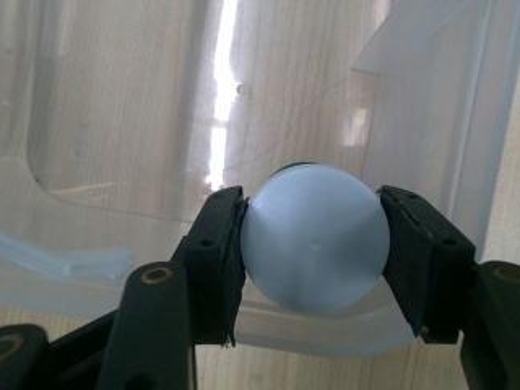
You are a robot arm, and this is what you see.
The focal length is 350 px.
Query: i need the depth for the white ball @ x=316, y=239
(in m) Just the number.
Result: 0.089
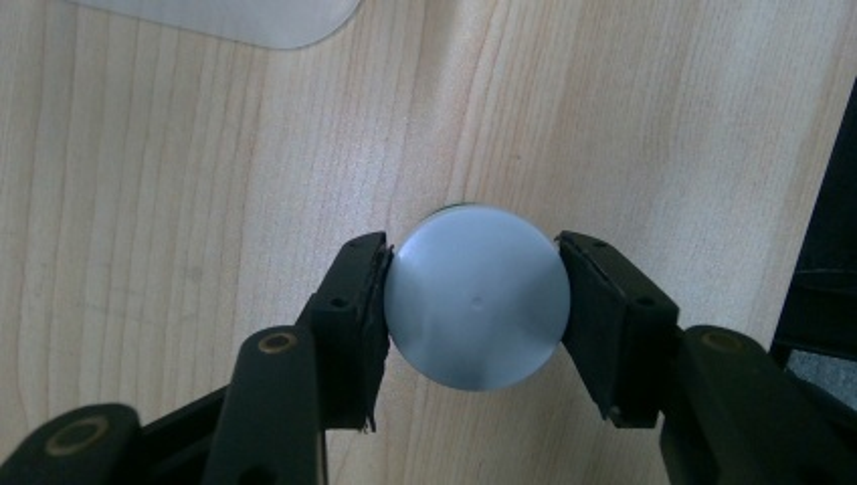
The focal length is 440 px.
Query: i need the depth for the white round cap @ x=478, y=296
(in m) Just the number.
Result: 0.090
